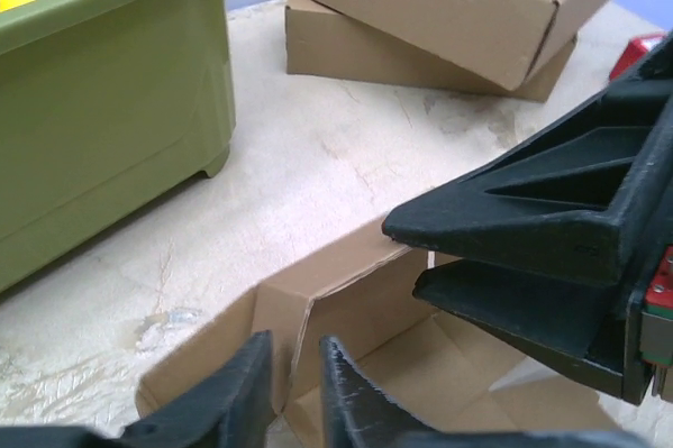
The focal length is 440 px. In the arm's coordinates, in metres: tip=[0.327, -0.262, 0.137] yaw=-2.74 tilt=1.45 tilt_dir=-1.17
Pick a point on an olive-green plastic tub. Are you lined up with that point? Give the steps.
Olive-green plastic tub: at (92, 103)
Going straight down, the gripper lands at: (306, 438)
Offset right in the image ≈ -0.113 m
Offset up in the image ≈ 0.144 m
Image right, in the arm's axes = (cos(yaw), sin(yaw)) = (cos(-2.74), sin(-2.74)) = (-0.920, -0.391)
Image up, in the arm's axes = (-sin(yaw), cos(yaw)) = (0.391, -0.920)
Move = offset right × image right + offset up × image up = -0.113 × (-0.920, -0.391) + 0.144 × (0.391, -0.920) = (0.160, -0.088) m
New position = tip + move = (0.327, -0.262) + (0.160, -0.088) = (0.487, -0.350) m
Length of the move = √(0.160² + (-0.088)²) = 0.183 m
Lined up (within 0.02 m)? 0.183 ≥ 0.02, so no
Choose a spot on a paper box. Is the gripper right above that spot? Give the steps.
Paper box: at (437, 364)
Going straight down, the gripper lands at: (306, 438)
Offset right in the image ≈ 0.081 m
Offset up in the image ≈ 0.045 m
Image right, in the arm's axes = (cos(yaw), sin(yaw)) = (cos(-2.74), sin(-2.74)) = (-0.920, -0.391)
Image up, in the arm's axes = (-sin(yaw), cos(yaw)) = (0.391, -0.920)
Move = offset right × image right + offset up × image up = 0.081 × (-0.920, -0.391) + 0.045 × (0.391, -0.920) = (-0.057, -0.073) m
New position = tip + move = (0.327, -0.262) + (-0.057, -0.073) = (0.270, -0.335) m
Length of the move = √((-0.057)² + (-0.073)²) = 0.093 m
Lined up (within 0.02 m)? 0.093 ≥ 0.02, so no
